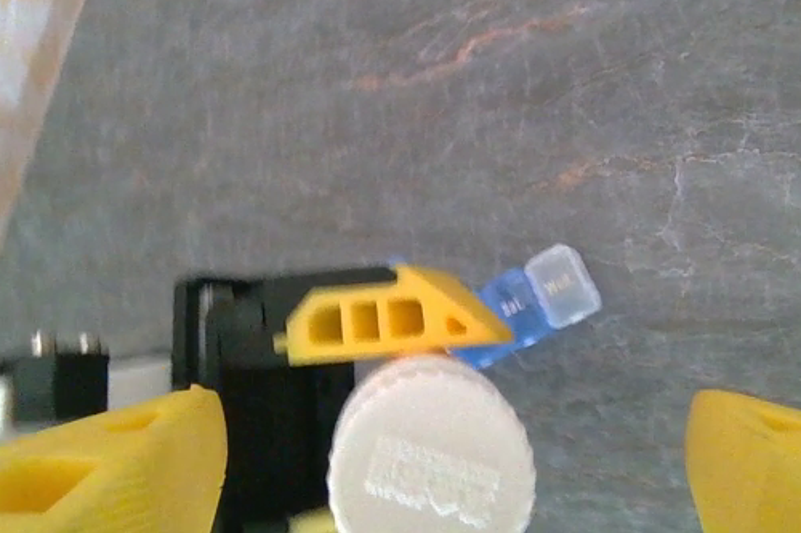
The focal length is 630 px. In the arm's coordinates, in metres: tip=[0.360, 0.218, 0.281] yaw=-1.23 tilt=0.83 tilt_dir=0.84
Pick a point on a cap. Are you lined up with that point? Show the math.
Cap: at (431, 479)
Where the gripper would land if it went straight down: (689, 366)
Offset right in the picture: about -0.019 m
Offset up in the picture: about -0.015 m
Picture right, in the arm's axes = (cos(yaw), sin(yaw)) = (cos(-1.23), sin(-1.23)) = (0.334, -0.942)
Picture up, in the arm's axes = (-sin(yaw), cos(yaw)) = (0.942, 0.334)
Move = offset right * picture right + offset up * picture up = -0.019 * (0.334, -0.942) + (-0.015) * (0.942, 0.334) = (-0.020, 0.013) m
Target = tip + move = (0.360, 0.218) + (-0.020, 0.013) = (0.340, 0.231) m
Length of the move = sqrt((-0.020)^2 + 0.013^2) = 0.024 m
Lined up (within 0.02 m)? 0.024 >= 0.02, so no
